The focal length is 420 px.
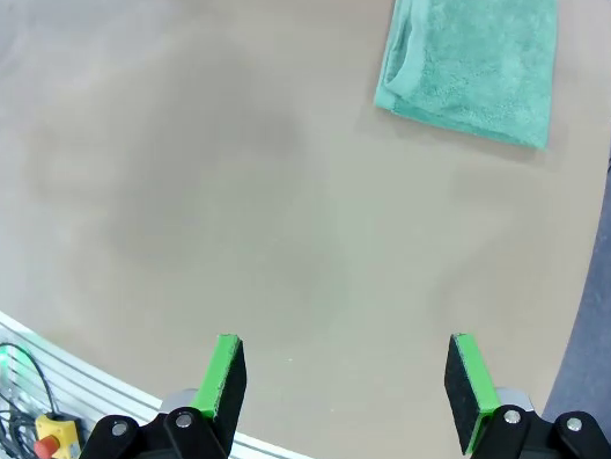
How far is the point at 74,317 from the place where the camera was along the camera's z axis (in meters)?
0.490

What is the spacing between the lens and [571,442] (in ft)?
0.260

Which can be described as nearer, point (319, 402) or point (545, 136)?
point (545, 136)

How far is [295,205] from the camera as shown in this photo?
423mm

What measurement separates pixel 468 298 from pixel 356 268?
0.371 feet

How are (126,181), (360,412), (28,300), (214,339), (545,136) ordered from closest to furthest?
(545,136), (360,412), (214,339), (126,181), (28,300)

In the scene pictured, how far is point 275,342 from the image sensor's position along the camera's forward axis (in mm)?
423

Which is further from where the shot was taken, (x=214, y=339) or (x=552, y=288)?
(x=214, y=339)

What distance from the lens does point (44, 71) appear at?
520mm

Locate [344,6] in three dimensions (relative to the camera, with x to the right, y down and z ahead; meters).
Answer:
(0.040, -0.247, 0.418)

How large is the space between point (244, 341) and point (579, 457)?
0.386 meters

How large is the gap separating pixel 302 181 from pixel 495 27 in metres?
0.255

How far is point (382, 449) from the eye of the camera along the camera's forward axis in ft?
1.291

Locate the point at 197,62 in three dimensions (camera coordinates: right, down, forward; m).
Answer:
(-0.128, -0.196, 0.456)

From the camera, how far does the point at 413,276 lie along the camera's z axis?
39.3 centimetres

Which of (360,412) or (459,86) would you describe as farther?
(360,412)

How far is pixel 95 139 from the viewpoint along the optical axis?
1.597 ft

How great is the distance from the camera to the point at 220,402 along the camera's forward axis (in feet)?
0.382

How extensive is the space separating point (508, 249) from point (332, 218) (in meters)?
0.176

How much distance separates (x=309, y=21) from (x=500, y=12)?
0.675 ft

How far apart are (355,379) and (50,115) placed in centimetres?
53.4

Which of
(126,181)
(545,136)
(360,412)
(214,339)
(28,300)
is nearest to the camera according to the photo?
(545,136)

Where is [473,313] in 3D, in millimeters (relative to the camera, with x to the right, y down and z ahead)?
(162, 81, 378)
